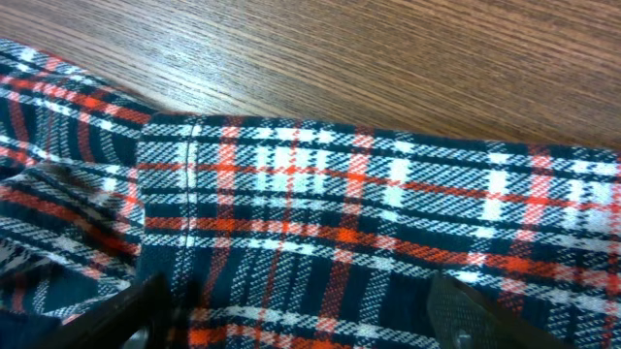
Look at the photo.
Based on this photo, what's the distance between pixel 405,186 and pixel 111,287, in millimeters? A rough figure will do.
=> 102 millimeters
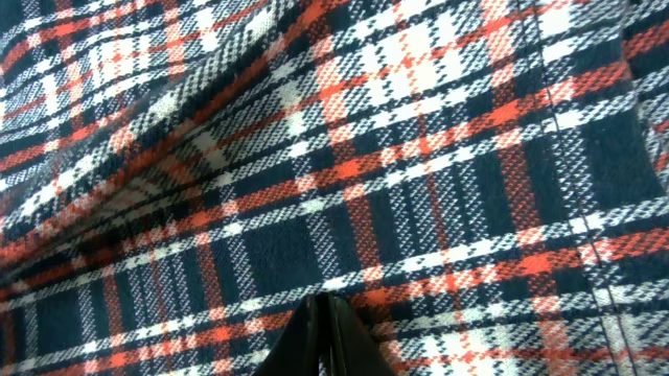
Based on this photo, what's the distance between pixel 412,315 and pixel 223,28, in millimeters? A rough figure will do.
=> 94 millimeters
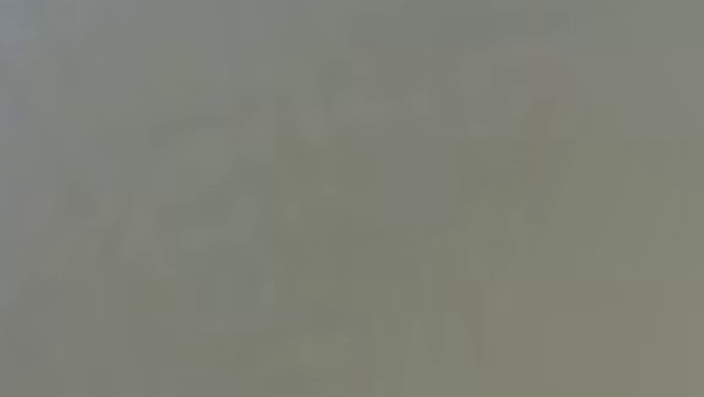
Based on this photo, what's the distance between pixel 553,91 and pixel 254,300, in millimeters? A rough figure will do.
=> 172 millimeters
